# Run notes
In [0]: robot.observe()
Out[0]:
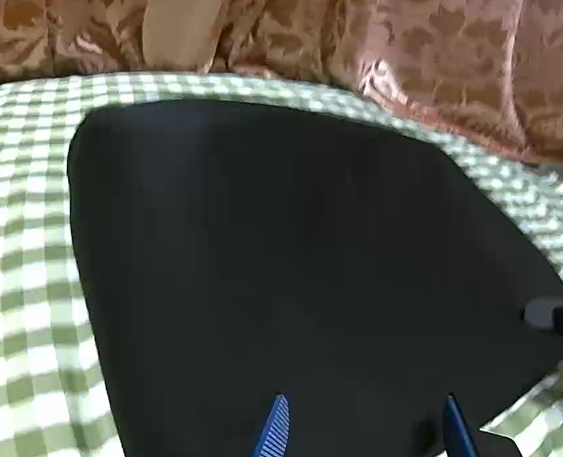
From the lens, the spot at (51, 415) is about 14.5 cm away.
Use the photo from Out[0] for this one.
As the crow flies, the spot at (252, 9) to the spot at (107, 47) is 18.2 cm.
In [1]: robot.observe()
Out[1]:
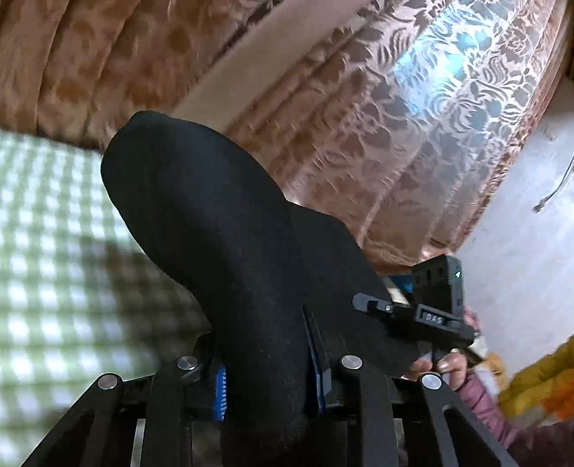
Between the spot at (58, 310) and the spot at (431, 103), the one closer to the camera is the spot at (58, 310).
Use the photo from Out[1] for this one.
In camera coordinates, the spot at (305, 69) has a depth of 34.8 cm.
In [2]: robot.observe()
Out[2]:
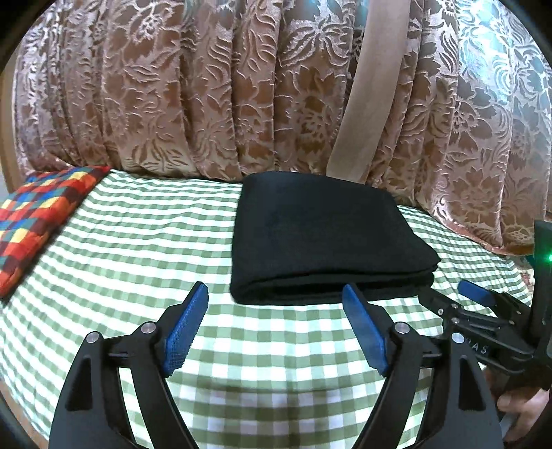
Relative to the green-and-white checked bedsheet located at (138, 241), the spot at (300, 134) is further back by 9.9 cm.
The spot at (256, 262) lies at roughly 22.2 cm from the camera.
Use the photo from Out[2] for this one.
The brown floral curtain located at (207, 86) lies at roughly 30.7 cm from the camera.
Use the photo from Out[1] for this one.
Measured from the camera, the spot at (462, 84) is 41.1 cm away.
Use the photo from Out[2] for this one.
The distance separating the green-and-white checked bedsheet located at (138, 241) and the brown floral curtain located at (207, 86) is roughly 29.5 cm.
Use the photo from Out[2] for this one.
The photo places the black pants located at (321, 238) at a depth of 25.4 cm.
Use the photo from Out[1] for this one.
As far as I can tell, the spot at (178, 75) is 28.0 cm from the camera.
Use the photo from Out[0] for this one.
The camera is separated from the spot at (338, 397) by 18.2 cm.
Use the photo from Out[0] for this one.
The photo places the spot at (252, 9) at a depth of 47.1 cm.
